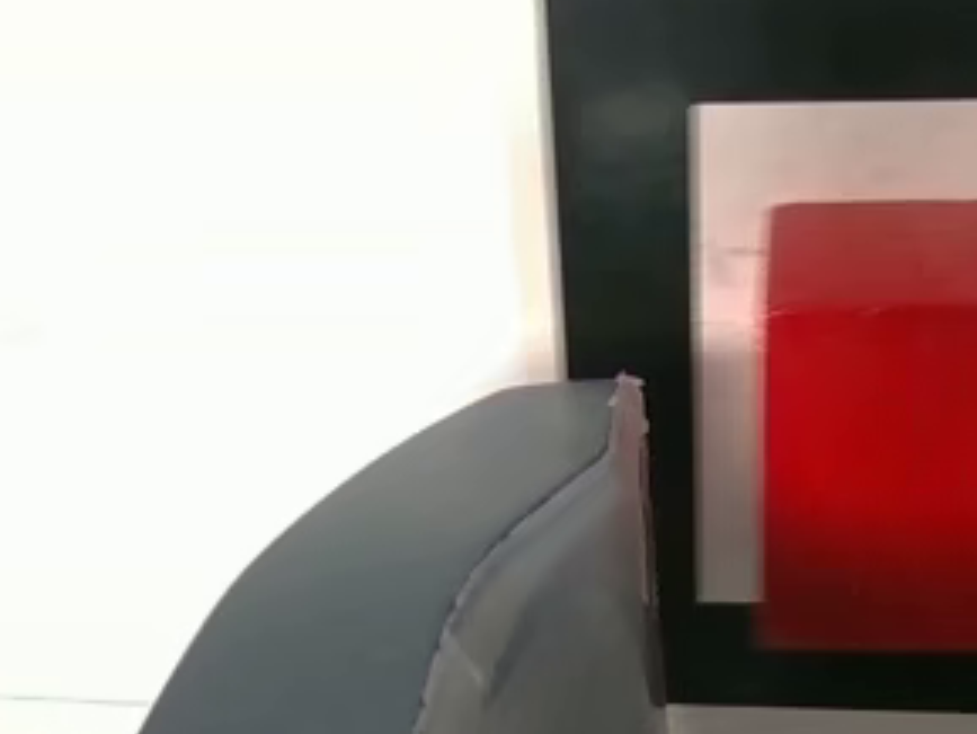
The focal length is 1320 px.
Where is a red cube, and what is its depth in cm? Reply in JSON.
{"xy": [961, 353], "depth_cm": 13.0}
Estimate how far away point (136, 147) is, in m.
0.17
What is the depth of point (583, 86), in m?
0.16
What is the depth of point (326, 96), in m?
0.16
